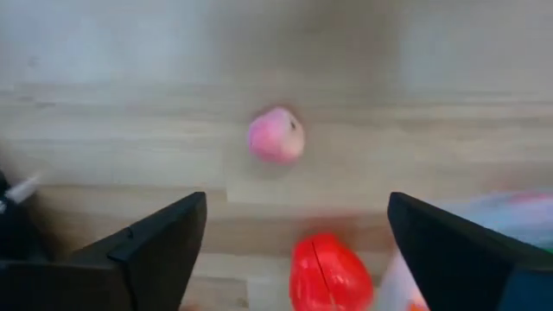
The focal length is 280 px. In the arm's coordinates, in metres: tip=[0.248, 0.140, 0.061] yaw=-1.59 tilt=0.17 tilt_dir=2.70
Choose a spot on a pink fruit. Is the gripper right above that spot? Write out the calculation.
Pink fruit: at (275, 134)
Going straight down, the gripper lands at: (303, 136)
Gap right in the image ~ -0.016 m
Gap up in the image ~ 0.006 m
Image right, in the arm's axes = (cos(yaw), sin(yaw)) = (cos(-1.59), sin(-1.59)) = (-0.019, -1.000)
Image up, in the arm's axes = (-sin(yaw), cos(yaw)) = (1.000, -0.019)
Move = gap right * image right + gap up * image up = -0.016 * (-0.019, -1.000) + 0.006 * (1.000, -0.019) = (0.006, 0.016) m
Target = tip + move = (0.248, 0.140) + (0.006, 0.016) = (0.254, 0.156) m
Distance to move = sqrt(0.006**2 + 0.016**2) = 0.017 m
Lined up (within 0.02 m)? 0.017 < 0.02, so yes
